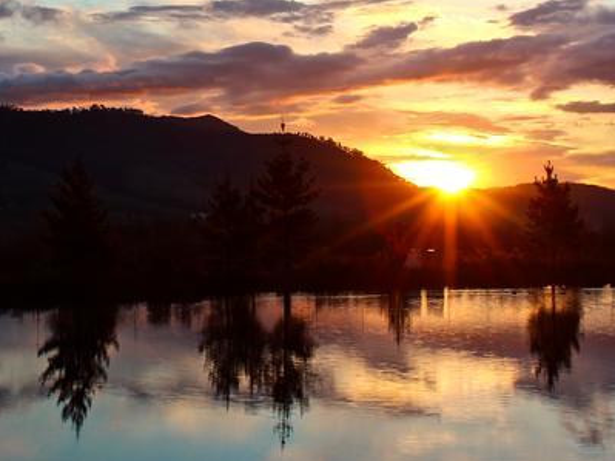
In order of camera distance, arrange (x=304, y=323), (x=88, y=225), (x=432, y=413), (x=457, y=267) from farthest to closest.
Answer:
1. (x=457, y=267)
2. (x=88, y=225)
3. (x=304, y=323)
4. (x=432, y=413)

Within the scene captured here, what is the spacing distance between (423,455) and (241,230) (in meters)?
46.1

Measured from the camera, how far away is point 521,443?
21.7 m

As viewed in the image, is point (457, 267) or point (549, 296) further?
point (457, 267)

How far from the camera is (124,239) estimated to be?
72.1 meters

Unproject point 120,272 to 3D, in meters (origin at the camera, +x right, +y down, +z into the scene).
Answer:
(-10.34, 2.34, 60.95)

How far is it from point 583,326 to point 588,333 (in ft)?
9.40

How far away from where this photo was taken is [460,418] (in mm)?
24055

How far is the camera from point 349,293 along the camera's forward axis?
199 ft

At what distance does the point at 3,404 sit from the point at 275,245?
47974mm

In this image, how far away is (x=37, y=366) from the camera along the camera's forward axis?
31.2m

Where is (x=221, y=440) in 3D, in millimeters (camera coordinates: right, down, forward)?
(-1671, 4030, 21396)

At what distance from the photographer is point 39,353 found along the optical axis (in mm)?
33708

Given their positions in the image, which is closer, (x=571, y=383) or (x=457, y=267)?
(x=571, y=383)

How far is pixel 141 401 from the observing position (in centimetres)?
2553

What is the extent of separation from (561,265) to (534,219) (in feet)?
19.6

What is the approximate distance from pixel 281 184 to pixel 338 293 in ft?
34.3

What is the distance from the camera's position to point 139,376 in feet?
96.2

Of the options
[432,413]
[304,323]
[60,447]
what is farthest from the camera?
[304,323]

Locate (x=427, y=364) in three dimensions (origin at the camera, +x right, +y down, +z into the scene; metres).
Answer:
(3.33, 3.80, 32.37)

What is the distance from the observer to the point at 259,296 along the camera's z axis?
57.7 meters

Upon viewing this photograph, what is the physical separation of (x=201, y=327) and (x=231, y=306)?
9564mm
